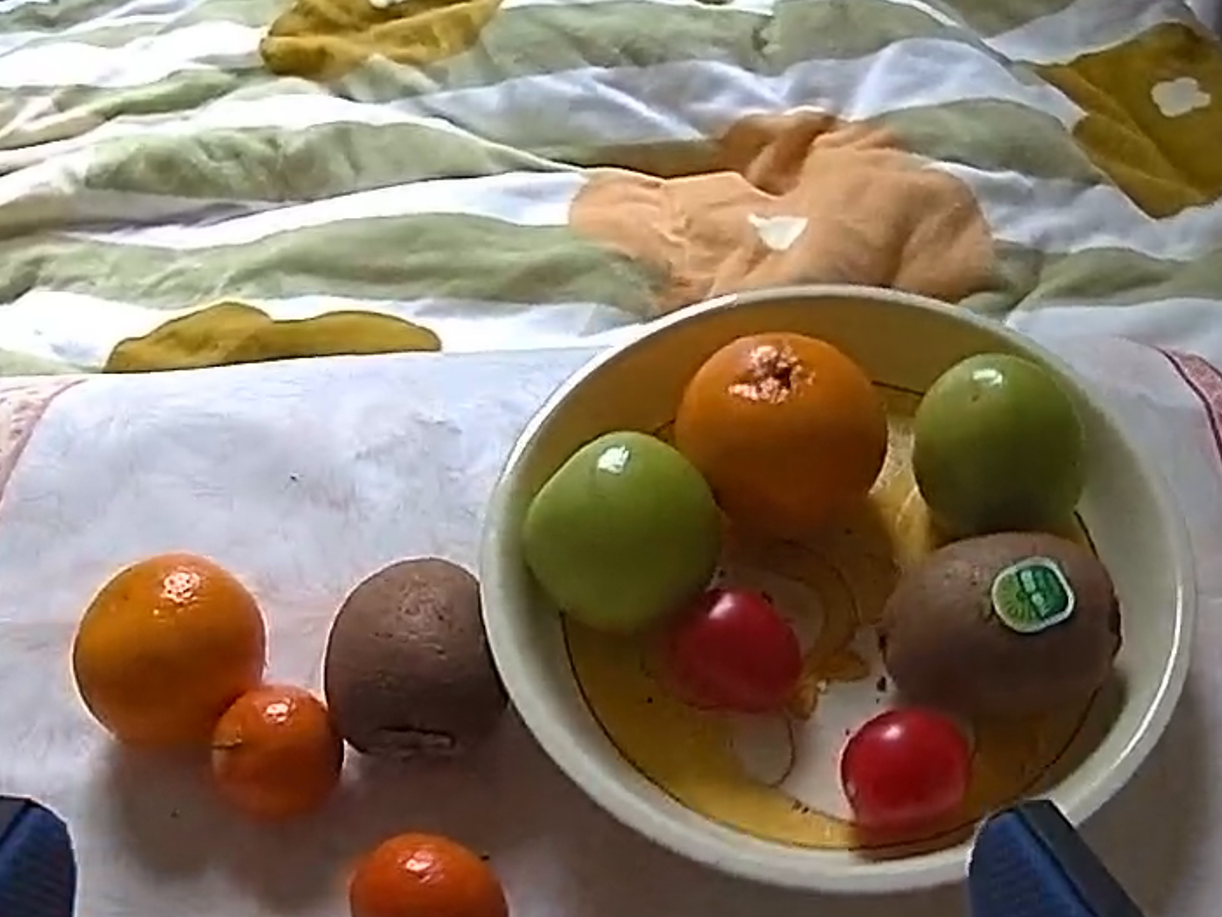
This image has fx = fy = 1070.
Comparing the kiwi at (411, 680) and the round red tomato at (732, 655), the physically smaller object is the round red tomato.
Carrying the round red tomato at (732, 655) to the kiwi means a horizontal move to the left in the frame.
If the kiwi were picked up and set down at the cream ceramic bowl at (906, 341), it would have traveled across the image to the right.
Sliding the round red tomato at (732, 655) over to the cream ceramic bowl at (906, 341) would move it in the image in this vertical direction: up.
